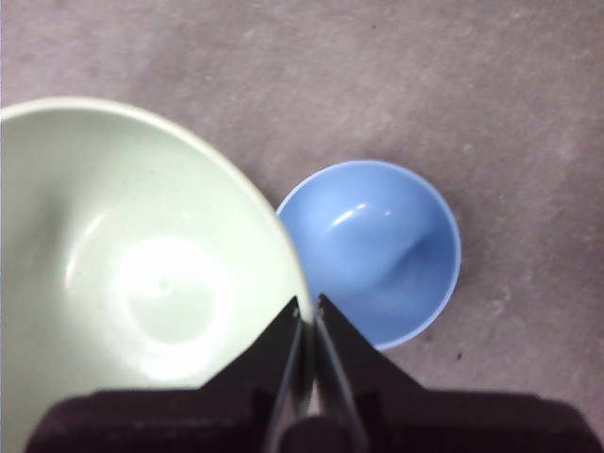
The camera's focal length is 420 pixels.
<question>Which is further into the scene, the surface at (184, 242) or the surface at (530, 276)?</question>
<answer>The surface at (530, 276).</answer>
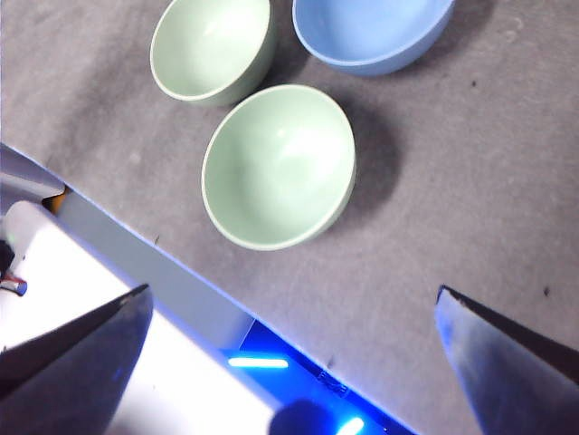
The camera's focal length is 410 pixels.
<question>Which is further into the scene, the surface at (393, 119) or the surface at (63, 297)?</question>
<answer>The surface at (63, 297).</answer>
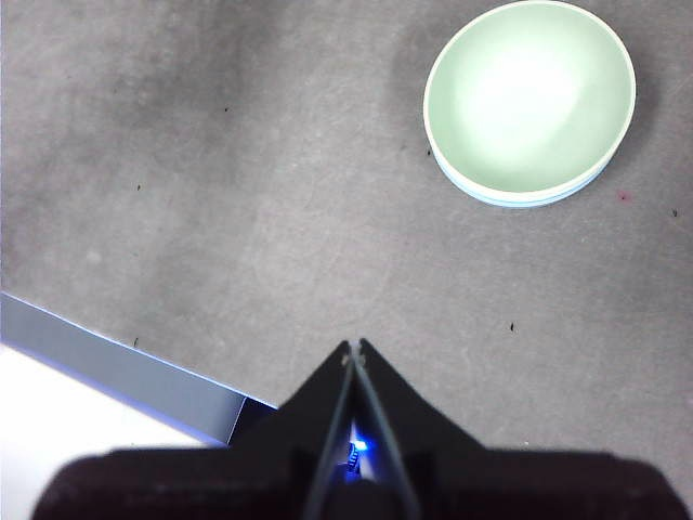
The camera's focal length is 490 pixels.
<question>Which is further into the scene, the surface at (622, 82) or the surface at (234, 239)?</question>
<answer>The surface at (234, 239).</answer>
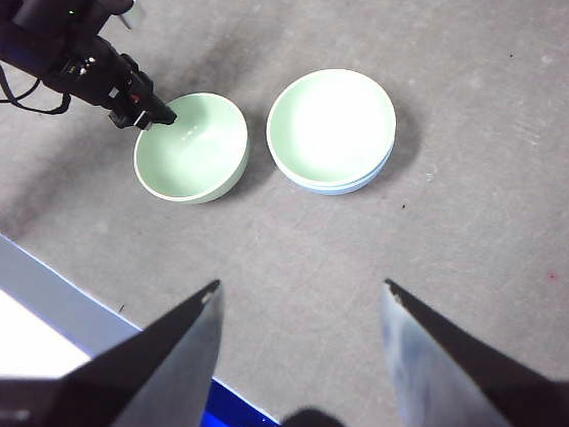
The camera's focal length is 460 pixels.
<question>Which is further into the scene, the surface at (77, 365) or the surface at (251, 59)?</question>
<answer>The surface at (251, 59).</answer>
